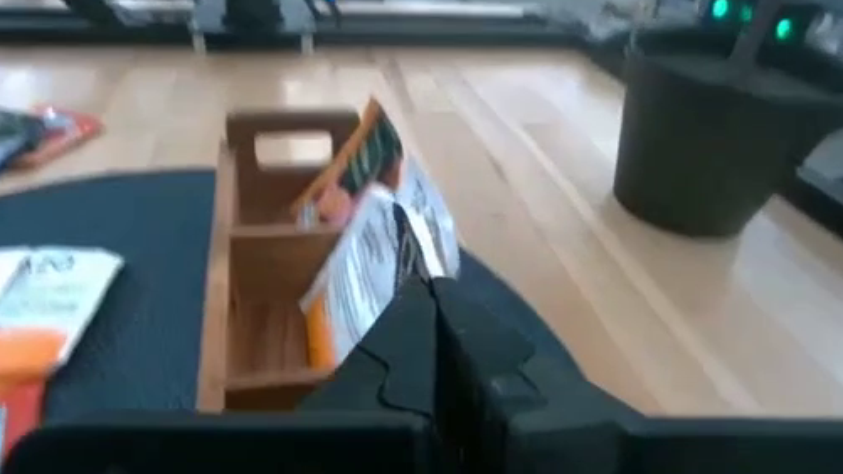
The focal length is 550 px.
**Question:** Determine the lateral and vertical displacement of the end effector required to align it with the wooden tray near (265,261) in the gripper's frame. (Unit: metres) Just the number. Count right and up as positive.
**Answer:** -0.056, -0.041

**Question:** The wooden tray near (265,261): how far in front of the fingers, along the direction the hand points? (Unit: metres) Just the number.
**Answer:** 0.116

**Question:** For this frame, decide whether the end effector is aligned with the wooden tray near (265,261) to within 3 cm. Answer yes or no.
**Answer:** no

